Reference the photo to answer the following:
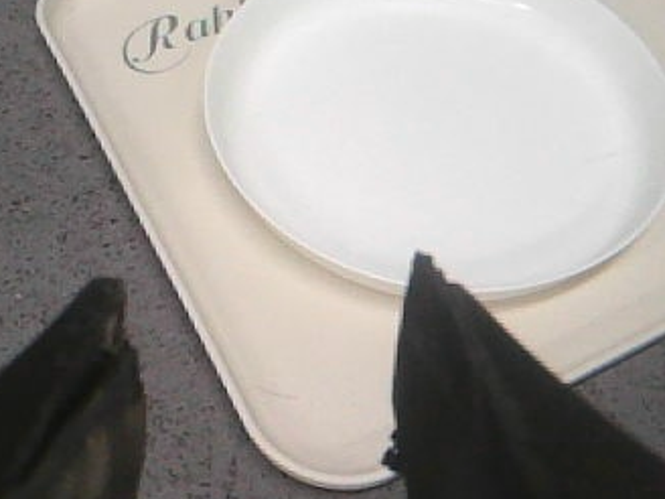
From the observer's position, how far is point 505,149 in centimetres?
39.4

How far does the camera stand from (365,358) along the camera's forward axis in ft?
1.117

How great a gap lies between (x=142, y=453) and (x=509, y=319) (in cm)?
24.5

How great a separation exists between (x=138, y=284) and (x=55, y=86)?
107 millimetres

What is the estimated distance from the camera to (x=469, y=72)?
41.9 cm

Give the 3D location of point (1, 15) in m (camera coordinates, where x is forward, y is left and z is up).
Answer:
(0.426, 0.147, 0.103)

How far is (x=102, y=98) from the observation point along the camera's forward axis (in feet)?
1.307

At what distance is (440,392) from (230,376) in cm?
22.0

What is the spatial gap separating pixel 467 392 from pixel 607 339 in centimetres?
26.4

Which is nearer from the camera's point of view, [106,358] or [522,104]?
[106,358]

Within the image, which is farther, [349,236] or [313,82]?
[313,82]

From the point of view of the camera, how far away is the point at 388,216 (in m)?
0.371

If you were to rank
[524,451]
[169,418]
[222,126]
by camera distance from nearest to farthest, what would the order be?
[524,451]
[169,418]
[222,126]

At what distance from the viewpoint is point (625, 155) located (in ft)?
1.292

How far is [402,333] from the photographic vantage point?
13.3 cm

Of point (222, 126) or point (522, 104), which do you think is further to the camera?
point (522, 104)

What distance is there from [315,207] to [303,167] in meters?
0.020

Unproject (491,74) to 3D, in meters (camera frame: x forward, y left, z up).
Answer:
(0.419, -0.067, 0.074)

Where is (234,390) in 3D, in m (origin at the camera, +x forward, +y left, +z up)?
(0.321, 0.031, -0.044)

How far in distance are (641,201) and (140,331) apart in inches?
7.40

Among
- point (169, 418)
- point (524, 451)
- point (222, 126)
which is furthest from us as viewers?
point (222, 126)

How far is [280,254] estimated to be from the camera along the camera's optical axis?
36.1cm

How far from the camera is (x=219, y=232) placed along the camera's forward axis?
1.196ft
